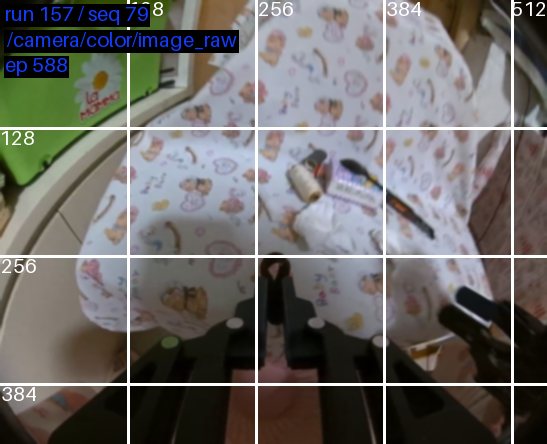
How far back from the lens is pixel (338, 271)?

Looking through the camera, pixel (338, 271) is about 181mm away.

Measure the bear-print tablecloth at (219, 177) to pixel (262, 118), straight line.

A string stretched from the bear-print tablecloth at (219, 177) to pixel (262, 118) would measure 92mm.

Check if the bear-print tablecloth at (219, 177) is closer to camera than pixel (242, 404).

yes

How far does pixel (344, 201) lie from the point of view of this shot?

Seen from the camera, pixel (344, 201) lies at a depth of 248mm.

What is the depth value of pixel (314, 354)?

The estimated depth of pixel (314, 354) from the camera is 63mm.

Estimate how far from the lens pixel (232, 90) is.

Pixel (232, 90) is at a depth of 200mm.

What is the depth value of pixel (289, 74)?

Seen from the camera, pixel (289, 74) lies at a depth of 198mm.

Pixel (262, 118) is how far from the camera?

In this image, the depth of pixel (262, 118) is roughly 235mm.

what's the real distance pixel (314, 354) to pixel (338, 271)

The straight-line distance between pixel (314, 354) and pixel (338, 271) is 126mm.

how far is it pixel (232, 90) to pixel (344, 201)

The distance of pixel (232, 90) from pixel (344, 201) is about 190mm.

